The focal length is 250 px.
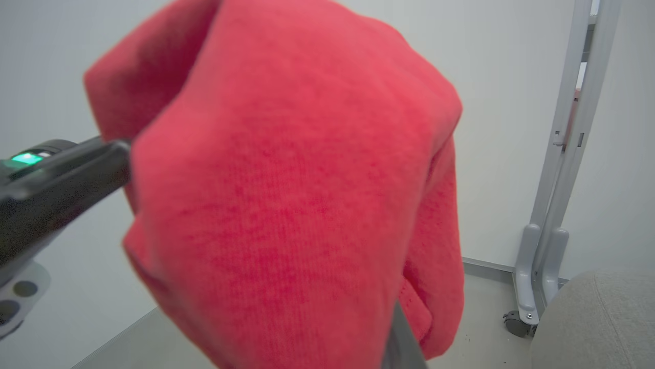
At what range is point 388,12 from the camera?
68.6 cm

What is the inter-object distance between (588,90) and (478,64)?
0.246m

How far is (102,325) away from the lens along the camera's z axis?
2.042ft

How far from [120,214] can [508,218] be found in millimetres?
1051

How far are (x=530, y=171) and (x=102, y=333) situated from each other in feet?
3.963

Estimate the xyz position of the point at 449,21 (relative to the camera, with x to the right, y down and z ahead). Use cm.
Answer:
(31.5, -41.4, 62.8)

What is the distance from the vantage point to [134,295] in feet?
2.216

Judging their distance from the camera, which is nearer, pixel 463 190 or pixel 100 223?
pixel 100 223

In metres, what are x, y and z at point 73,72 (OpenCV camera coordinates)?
(-0.543, -0.240, 0.510)

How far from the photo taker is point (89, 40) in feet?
1.709

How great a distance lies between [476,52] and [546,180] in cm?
38.0

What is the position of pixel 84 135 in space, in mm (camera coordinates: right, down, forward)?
(-540, -107, 538)

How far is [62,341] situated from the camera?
21.96 inches

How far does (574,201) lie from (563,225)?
2.86 inches

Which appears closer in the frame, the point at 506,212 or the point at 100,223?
the point at 100,223

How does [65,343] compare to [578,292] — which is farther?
[65,343]

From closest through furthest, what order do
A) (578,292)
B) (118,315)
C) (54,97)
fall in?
1. (578,292)
2. (54,97)
3. (118,315)

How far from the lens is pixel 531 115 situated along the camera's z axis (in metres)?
0.612

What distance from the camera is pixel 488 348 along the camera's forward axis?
23.62 inches

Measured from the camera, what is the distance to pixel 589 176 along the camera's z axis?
590 mm

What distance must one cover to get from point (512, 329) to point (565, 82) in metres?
0.619

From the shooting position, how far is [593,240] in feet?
2.043

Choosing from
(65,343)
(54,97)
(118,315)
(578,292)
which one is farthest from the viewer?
(118,315)
